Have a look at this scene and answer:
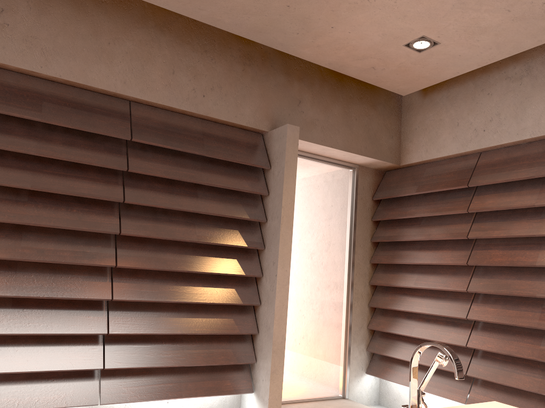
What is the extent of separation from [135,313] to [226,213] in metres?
0.84

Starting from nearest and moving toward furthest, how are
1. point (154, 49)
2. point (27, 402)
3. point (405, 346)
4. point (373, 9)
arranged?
point (27, 402)
point (373, 9)
point (154, 49)
point (405, 346)

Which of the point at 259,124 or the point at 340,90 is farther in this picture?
the point at 340,90

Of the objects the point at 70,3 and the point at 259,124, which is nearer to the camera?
the point at 70,3

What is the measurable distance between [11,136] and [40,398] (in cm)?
139

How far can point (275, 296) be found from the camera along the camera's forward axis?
3056 mm

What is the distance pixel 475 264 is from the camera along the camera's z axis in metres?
3.29

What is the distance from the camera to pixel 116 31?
291 cm

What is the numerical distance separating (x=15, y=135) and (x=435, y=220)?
117 inches

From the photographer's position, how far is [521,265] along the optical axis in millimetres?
3020

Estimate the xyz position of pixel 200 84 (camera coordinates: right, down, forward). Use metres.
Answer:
(-0.49, -0.81, 3.18)

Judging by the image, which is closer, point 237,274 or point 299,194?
point 237,274

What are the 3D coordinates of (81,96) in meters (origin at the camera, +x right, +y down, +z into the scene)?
(-1.14, -0.64, 2.81)

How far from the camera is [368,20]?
2797mm

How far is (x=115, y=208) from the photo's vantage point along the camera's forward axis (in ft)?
9.24

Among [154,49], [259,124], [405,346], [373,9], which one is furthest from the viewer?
[405,346]

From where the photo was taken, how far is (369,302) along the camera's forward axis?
414cm

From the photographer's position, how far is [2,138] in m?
2.49

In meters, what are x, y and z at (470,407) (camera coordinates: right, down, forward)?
(0.79, 0.81, 1.88)

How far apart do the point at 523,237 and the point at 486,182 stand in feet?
1.45

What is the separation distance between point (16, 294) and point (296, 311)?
6.73 feet

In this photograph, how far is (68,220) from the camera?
8.57ft

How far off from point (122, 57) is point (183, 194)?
36.3 inches
